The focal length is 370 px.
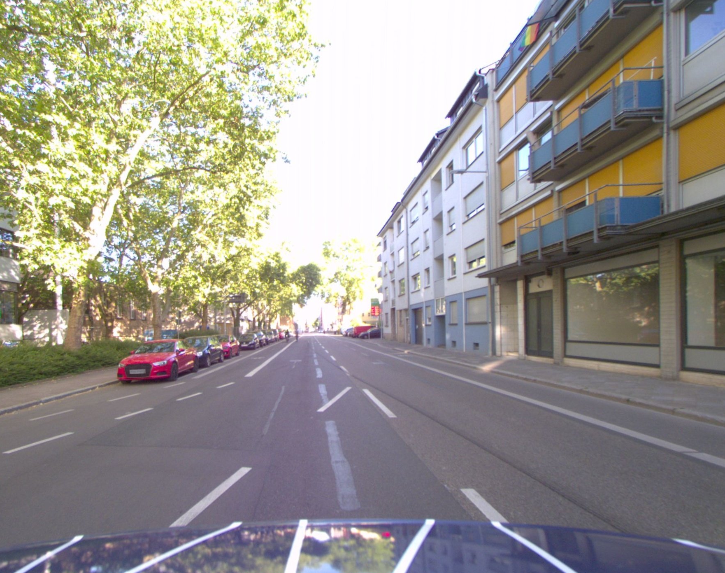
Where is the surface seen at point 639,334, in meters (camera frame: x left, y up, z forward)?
(-9.22, -1.78, 14.33)

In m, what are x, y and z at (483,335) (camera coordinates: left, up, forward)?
(-5.82, -2.56, 19.70)

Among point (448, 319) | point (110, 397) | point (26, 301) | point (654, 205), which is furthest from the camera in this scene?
point (26, 301)

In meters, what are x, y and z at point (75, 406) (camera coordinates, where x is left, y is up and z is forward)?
(7.17, -2.96, 8.06)

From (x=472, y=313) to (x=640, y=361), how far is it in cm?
1035

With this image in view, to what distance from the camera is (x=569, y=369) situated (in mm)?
13557

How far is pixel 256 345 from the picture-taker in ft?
100.0

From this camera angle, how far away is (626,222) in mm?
10409

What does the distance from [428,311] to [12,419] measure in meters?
25.4

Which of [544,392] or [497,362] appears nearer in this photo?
[544,392]

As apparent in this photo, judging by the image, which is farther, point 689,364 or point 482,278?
point 482,278

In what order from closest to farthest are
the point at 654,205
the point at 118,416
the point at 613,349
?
1. the point at 118,416
2. the point at 654,205
3. the point at 613,349

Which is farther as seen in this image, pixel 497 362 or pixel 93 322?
pixel 93 322

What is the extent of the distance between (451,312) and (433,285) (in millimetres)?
3688

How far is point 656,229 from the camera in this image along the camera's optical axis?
31.3 feet

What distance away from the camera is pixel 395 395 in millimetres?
9249

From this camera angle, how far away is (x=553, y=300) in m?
14.8

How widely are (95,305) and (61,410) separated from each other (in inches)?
1497

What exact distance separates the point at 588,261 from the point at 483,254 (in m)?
7.60

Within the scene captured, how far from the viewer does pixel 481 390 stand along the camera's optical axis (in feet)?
33.5

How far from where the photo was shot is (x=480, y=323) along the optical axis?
20.4 meters

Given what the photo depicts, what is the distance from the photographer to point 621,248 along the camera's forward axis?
38.6 feet

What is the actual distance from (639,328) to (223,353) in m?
17.3
